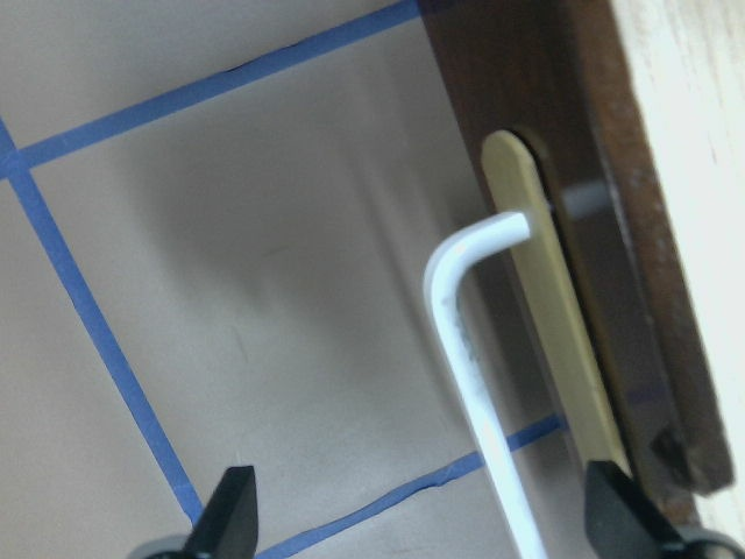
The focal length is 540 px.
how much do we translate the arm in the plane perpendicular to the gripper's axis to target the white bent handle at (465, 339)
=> Move 1.1cm to the right and 4.5cm up.
